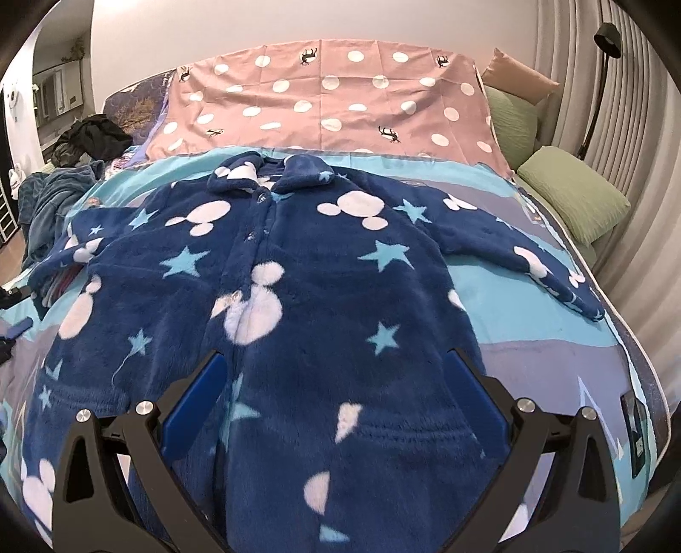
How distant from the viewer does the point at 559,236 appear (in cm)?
49.1

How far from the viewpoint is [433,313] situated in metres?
0.196

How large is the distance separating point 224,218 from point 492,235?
350 mm

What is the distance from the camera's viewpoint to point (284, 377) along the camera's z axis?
0.509 ft

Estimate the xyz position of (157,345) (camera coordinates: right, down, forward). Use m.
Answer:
(-0.134, 0.051, 0.157)

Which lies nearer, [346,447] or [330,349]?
[346,447]

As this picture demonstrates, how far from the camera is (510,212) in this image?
458 mm

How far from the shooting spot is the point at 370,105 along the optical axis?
83.6 cm

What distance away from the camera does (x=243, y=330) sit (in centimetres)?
17.6

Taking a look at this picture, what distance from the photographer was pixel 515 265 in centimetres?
27.0

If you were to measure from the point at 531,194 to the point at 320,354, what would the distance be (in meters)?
1.059

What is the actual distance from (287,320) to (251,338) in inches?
1.20

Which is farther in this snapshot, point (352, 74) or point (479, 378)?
point (352, 74)

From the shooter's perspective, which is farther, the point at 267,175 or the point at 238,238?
the point at 267,175

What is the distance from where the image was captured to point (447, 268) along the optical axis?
10.17 inches

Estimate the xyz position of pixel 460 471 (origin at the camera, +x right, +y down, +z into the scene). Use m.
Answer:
(0.069, 0.109, 0.106)

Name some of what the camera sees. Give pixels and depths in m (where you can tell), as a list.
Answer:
- pink polka-dot sheet [341,98]: 0.850 m
- blue blanket [55,191]
- dark blue fleece garment [324,272]: 0.232 m
- floor lamp [607,38]

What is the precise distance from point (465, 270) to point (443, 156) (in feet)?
2.258
